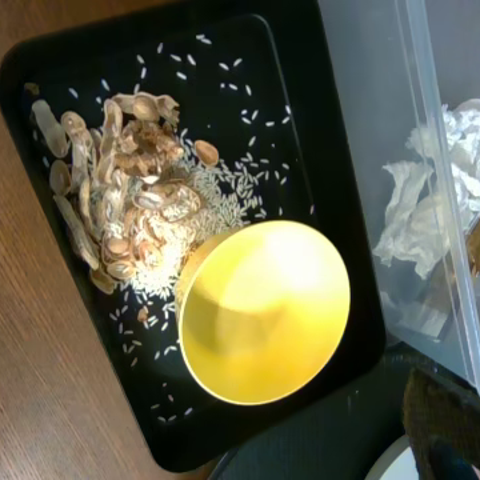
### how far forward along the approach axis is the scraps at (130, 200) relative to the finger tips
Tell me briefly.
17.7 centimetres or so.

### Compared with the jaws, is the bowl at (263, 314) on the left or the right? Tell me briefly.
Hmm, right.

### Quick one: lateral offset from the jaws to the scraps at (130, 200)? Tell me briefly.
For the scraps at (130, 200): 4.1 centimetres left.

### How far ahead of the fingertips is the bowl at (263, 314), measured along the gripper's pointing direction? Tell me briefly.
Roughly 18.7 centimetres ahead of the tips.

